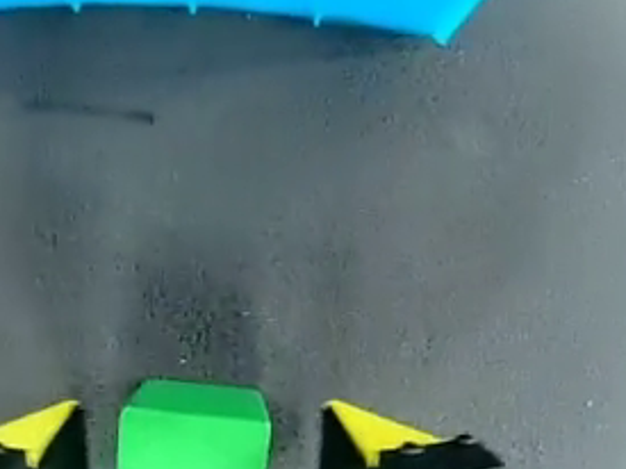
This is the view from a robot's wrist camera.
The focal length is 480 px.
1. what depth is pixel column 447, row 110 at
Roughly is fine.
5 inches.
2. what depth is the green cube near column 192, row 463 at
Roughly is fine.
3 inches.
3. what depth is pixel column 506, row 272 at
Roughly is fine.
5 inches.
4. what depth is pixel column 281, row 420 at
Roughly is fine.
4 inches.
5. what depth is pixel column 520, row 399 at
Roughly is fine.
5 inches.
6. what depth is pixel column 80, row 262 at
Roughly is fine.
4 inches.
